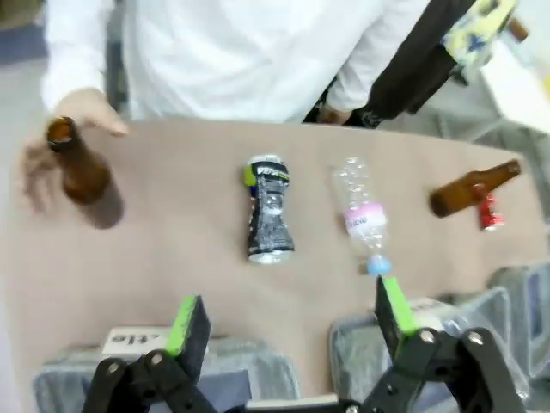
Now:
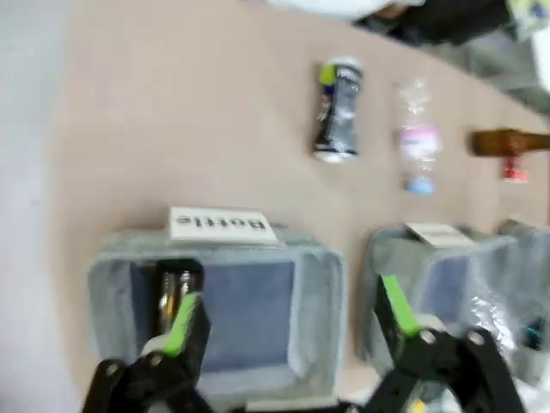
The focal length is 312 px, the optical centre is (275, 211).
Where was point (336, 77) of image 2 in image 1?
[256, 176]
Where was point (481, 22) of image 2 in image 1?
[426, 78]
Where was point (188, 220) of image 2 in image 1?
[123, 339]
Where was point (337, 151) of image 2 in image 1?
[268, 250]
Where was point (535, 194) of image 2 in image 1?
[525, 230]
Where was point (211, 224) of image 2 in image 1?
[143, 341]
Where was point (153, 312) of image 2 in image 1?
out of view
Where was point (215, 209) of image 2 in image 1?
[151, 327]
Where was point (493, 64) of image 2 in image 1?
[461, 119]
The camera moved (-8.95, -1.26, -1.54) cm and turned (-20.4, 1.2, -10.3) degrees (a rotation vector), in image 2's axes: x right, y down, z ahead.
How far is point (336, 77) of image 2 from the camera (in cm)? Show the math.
Match in image 1: (256, 176)
Lens distortion: too large to triangulate
Estimated depth ≈ 35.9 cm
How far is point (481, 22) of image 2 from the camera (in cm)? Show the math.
Match in image 1: (426, 78)
Lens distortion: too large to triangulate
Estimated depth ≈ 67.6 cm
